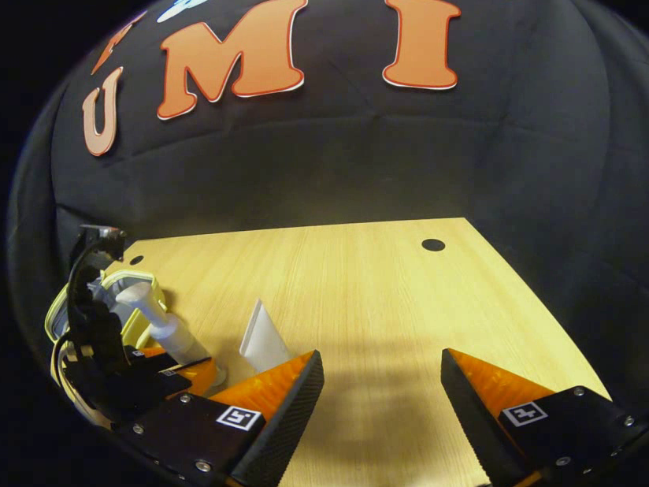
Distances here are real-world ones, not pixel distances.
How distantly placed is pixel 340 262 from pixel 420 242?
0.20 m

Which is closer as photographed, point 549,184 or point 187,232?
point 549,184

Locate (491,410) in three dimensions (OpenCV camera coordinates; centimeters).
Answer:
(6.0, 7.5, 6.0)

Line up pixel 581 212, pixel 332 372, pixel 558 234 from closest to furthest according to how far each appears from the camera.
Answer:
1. pixel 332 372
2. pixel 581 212
3. pixel 558 234

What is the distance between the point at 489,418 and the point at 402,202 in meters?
0.61

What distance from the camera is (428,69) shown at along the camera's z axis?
0.39m

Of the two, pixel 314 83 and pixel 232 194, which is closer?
pixel 314 83

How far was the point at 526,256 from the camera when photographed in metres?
0.59

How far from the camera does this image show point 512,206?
1.848 ft

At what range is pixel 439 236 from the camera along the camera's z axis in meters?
0.57

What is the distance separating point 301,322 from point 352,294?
109mm

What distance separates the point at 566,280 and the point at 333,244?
0.73m

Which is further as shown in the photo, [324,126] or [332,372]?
[324,126]

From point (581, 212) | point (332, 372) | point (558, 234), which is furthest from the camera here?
point (558, 234)

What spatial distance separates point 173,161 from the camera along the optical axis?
1.770ft

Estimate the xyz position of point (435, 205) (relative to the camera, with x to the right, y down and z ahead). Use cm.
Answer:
(29.5, -11.8, 61.8)

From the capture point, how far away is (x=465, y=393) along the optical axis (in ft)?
0.27

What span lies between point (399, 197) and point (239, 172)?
1.347ft

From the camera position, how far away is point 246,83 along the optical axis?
418 mm

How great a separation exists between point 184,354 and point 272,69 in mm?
572

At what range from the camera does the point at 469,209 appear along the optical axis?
0.62 meters

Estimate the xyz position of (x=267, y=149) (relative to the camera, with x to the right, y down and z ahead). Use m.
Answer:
(-0.139, -0.240, 0.532)

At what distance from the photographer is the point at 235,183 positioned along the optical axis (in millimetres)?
593
